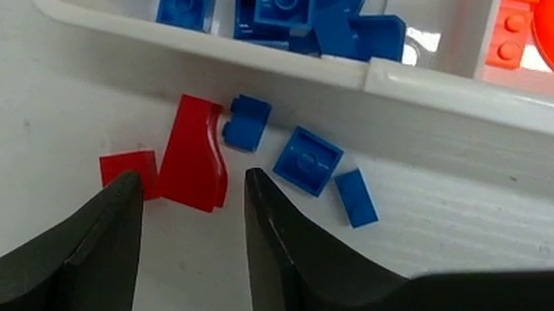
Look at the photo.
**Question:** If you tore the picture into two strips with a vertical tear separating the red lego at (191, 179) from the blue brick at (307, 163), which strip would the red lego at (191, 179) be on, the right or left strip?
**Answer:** Left

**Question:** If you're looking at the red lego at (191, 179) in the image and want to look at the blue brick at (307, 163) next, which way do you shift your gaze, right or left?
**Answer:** Right

